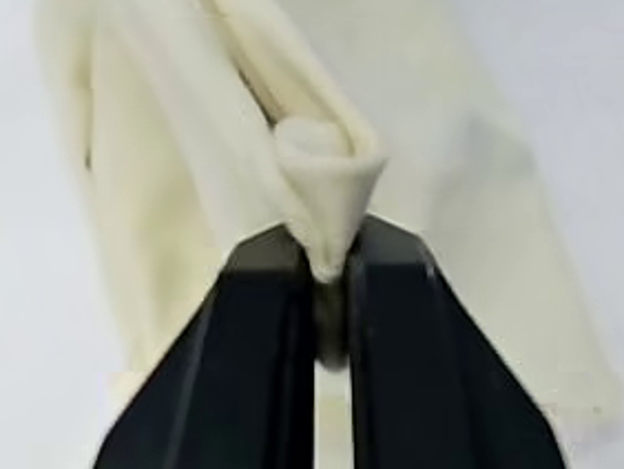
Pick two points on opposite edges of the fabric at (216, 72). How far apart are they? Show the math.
Physical span ~ 15.1 cm
Edges: (61, 110), (448, 16)
Span in the image = sqrt((448 - 61)**2 + (110 - 16)**2) = 398 px
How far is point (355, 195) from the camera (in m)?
0.085
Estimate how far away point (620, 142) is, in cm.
23.5
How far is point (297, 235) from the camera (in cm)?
8.4
